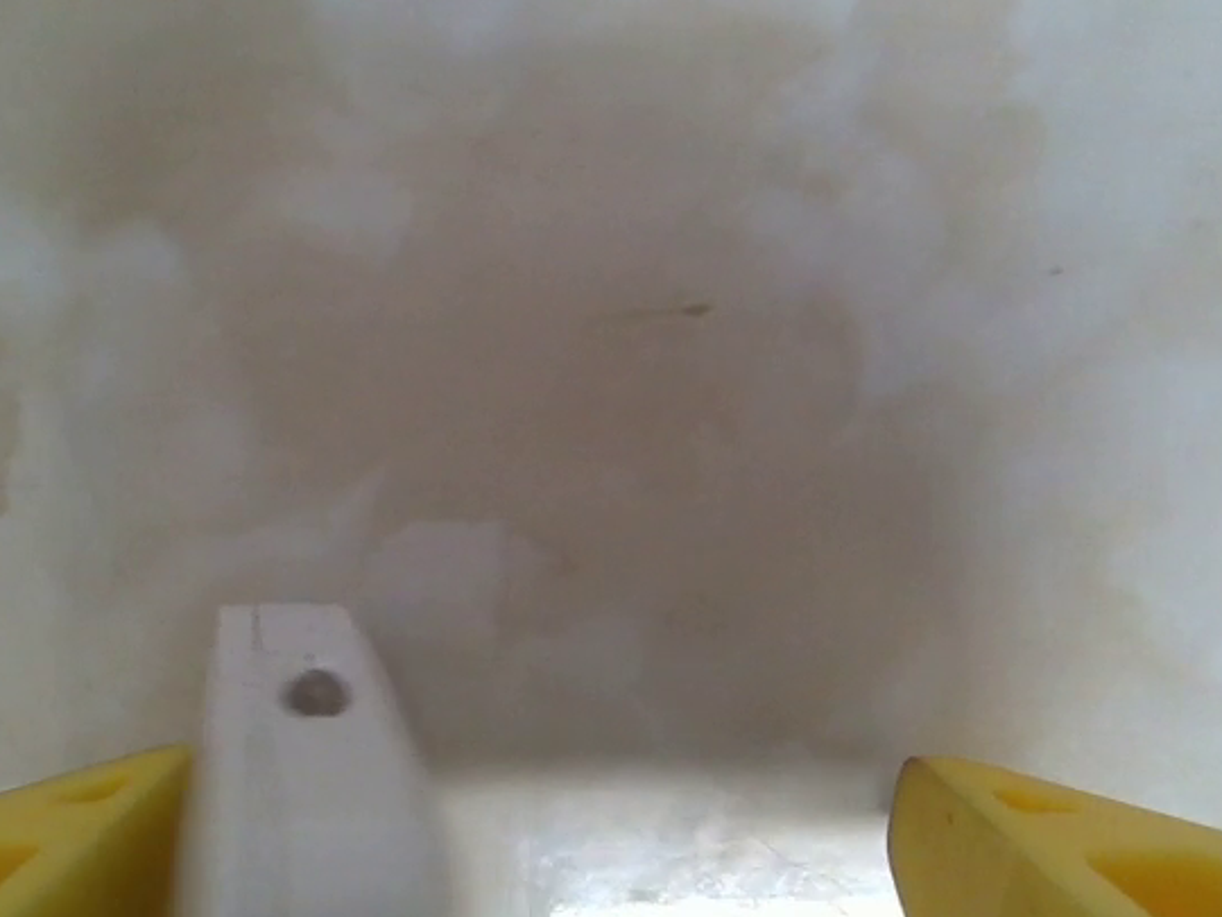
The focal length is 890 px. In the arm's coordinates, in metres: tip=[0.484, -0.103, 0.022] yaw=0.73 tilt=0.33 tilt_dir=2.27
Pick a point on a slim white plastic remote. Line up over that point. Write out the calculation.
Slim white plastic remote: at (324, 741)
Where the gripper would land: (560, 775)
Gap right in the picture ≈ -0.020 m
Gap up in the picture ≈ 0.012 m
Picture right, in the arm's axes = (cos(yaw), sin(yaw)) = (cos(0.73), sin(0.73)) = (0.745, 0.667)
Picture up, in the arm's axes = (-sin(yaw), cos(yaw)) = (-0.667, 0.745)
Move = gap right × picture right + gap up × picture up = -0.020 × (0.745, 0.667) + 0.012 × (-0.667, 0.745) = (-0.023, -0.004) m
New position = tip + move = (0.484, -0.103) + (-0.023, -0.004) = (0.461, -0.107) m
Distance to move = √((-0.023)² + (-0.004)²) = 0.023 m
Lined up before the move (within 0.02 m)? 0.023 ≥ 0.02, so no
